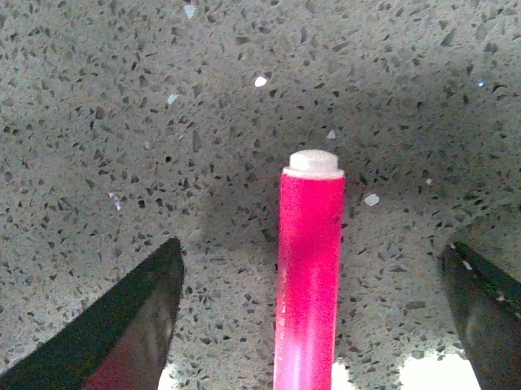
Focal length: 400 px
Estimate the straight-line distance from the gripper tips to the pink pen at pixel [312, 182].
About 2.0 centimetres
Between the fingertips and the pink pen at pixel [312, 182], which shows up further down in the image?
The fingertips
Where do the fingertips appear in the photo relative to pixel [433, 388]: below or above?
Above
